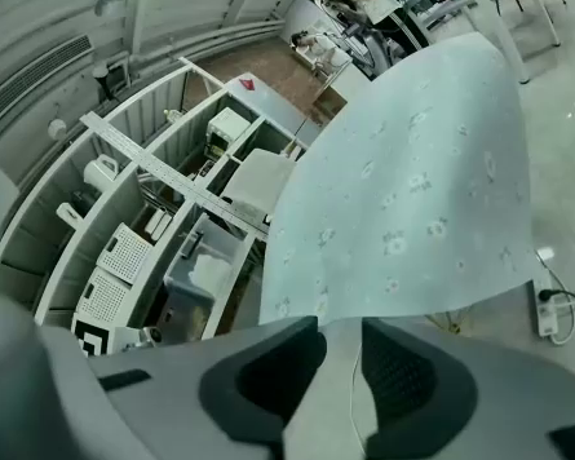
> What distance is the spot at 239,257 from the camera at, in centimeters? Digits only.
118.0
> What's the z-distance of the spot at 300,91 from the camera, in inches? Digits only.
124.3
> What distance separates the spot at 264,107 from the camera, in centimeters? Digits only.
170.2
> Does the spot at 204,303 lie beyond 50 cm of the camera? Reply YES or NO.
YES.
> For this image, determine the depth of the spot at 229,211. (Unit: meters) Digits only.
1.242
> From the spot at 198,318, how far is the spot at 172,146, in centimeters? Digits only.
121.4
